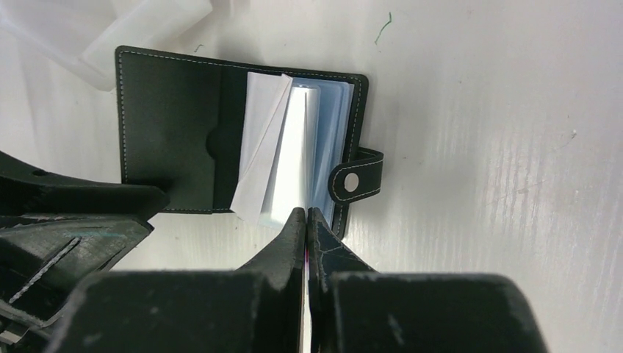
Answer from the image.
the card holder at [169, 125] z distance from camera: 19.2 centimeters.
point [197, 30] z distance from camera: 23.0 centimeters.
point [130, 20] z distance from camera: 19.8 centimeters.
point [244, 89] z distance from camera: 20.0 centimeters.
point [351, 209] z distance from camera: 20.1 centimeters.
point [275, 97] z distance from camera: 18.1 centimeters.
